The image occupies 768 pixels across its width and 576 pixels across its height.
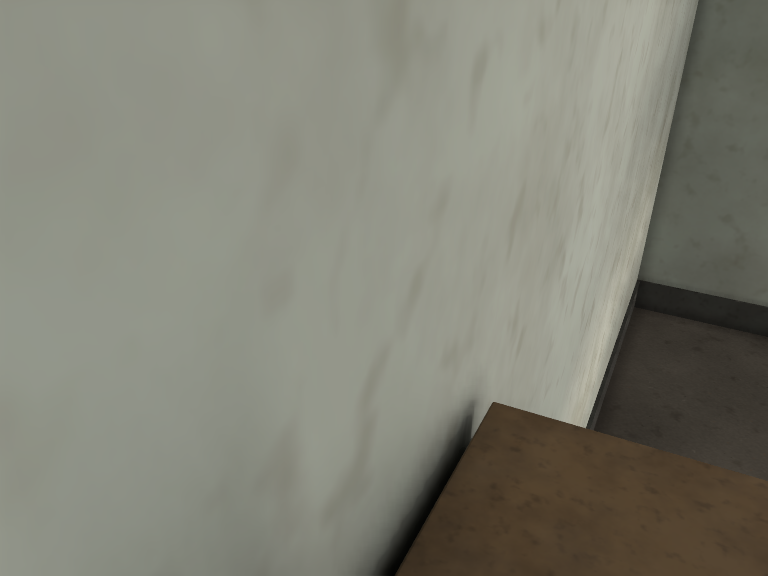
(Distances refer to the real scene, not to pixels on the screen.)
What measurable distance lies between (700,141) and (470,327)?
6.615 feet

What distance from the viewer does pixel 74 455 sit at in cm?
15.6

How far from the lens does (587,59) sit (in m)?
0.62

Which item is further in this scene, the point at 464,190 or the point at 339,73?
the point at 464,190

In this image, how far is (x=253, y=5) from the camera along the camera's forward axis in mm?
178

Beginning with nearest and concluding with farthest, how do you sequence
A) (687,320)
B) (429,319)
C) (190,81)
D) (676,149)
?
(190,81) < (429,319) < (676,149) < (687,320)

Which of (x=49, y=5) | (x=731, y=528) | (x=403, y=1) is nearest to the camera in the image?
(x=49, y=5)

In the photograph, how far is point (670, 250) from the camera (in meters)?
2.36

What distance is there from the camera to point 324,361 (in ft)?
0.87

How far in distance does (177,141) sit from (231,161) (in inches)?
0.87

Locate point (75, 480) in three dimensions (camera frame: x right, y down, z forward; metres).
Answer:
(-0.068, 0.042, 0.158)

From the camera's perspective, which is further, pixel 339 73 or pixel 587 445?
pixel 587 445

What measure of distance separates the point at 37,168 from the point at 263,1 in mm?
79

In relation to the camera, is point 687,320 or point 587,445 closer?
point 587,445

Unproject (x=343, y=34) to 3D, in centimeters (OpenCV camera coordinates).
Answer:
(-1.3, -7.8, 22.3)

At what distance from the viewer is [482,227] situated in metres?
0.43

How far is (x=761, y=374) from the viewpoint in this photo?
2134mm

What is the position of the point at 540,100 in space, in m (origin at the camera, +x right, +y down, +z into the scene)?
(0.107, -0.128, 0.493)

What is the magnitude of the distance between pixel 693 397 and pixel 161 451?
2.07 m

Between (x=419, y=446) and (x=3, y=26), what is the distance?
32.9 centimetres

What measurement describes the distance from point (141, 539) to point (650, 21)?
103.8 cm

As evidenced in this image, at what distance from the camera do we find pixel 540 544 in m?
0.40

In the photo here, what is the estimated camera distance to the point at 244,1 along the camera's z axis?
0.17 m
